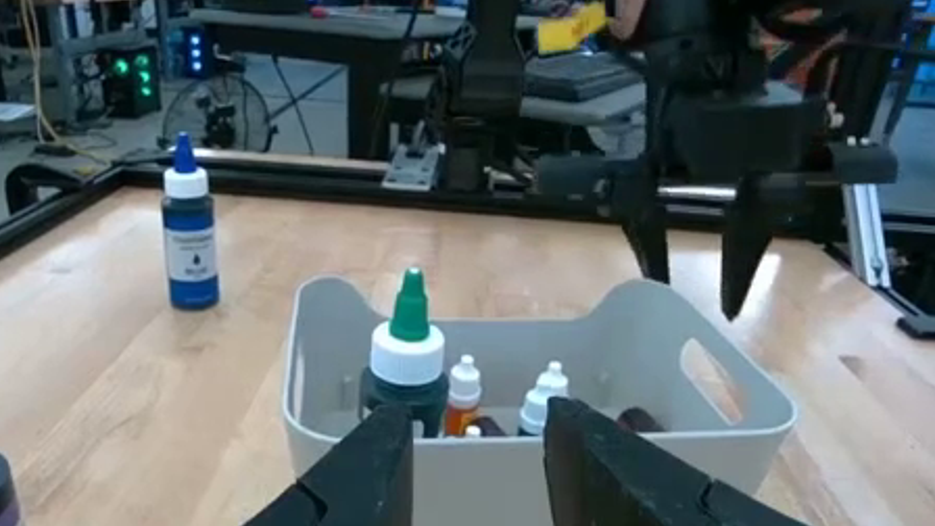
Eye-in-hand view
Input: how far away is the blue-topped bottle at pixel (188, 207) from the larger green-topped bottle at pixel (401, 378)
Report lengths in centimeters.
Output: 25.7 cm
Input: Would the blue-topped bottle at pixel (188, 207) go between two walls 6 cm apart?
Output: Yes
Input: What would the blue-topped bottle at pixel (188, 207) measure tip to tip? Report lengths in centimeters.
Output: 11.4 cm
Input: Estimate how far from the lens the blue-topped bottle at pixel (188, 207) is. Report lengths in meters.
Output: 0.432 m
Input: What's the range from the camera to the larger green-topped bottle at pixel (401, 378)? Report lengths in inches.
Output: 9.2 in
